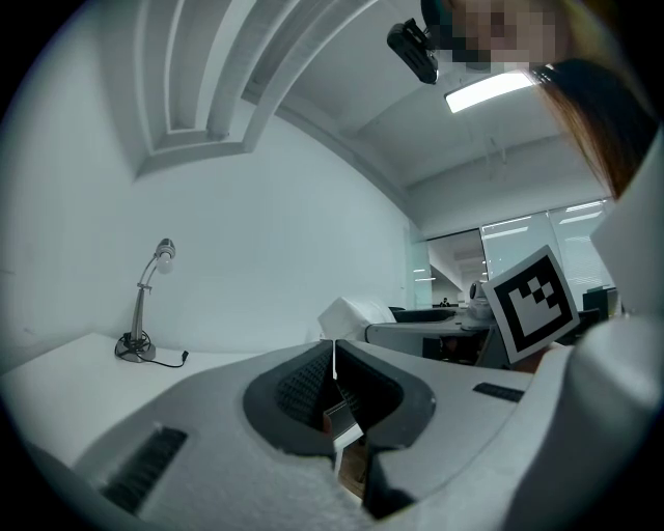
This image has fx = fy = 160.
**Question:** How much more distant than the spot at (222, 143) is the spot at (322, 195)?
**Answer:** The spot at (322, 195) is farther by 1.5 feet.

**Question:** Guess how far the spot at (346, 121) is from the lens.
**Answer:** Its depth is about 5.6 feet.

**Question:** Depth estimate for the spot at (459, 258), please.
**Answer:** Roughly 15.9 feet from the viewpoint.

